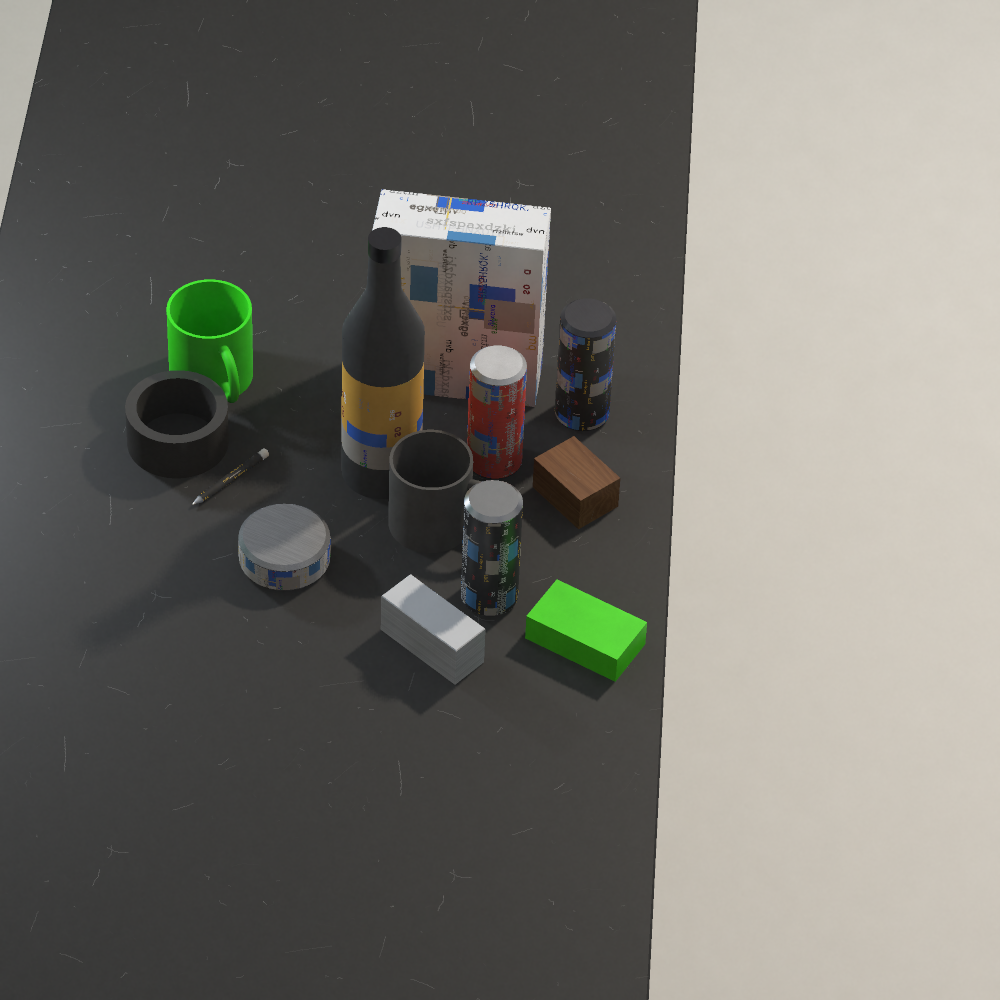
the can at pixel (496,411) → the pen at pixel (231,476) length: 26 cm
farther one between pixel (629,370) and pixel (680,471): pixel (680,471)
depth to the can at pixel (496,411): 363 cm
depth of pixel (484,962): 331 cm
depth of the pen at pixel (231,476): 368 cm
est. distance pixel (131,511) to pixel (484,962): 61 cm
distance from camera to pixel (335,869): 337 cm
